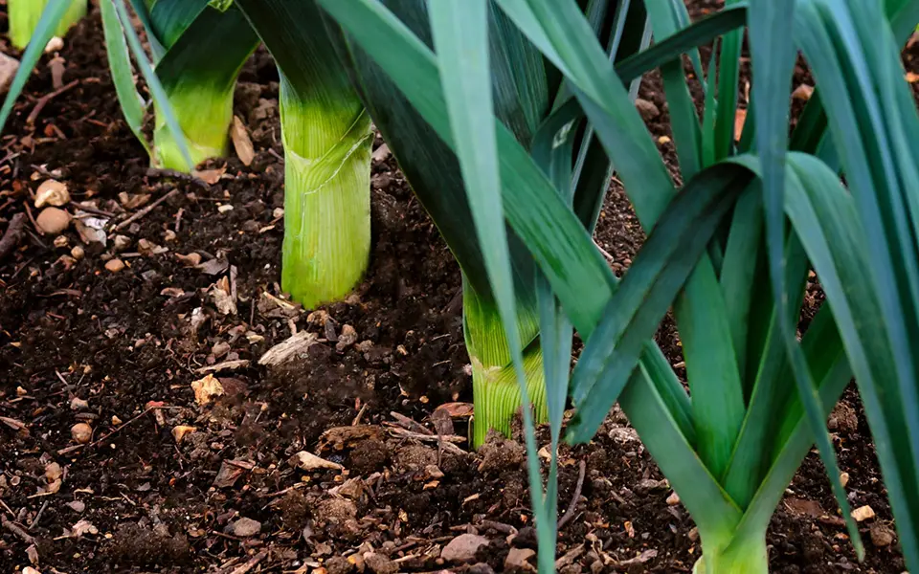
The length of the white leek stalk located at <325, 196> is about 11.1 cm.
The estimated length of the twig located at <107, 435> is 6.0 cm.
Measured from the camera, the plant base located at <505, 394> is 71.5 cm away.
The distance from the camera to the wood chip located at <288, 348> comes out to 82.0 cm.
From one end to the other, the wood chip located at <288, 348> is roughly 3.5 cm.
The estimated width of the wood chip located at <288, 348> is 1.1 cm.
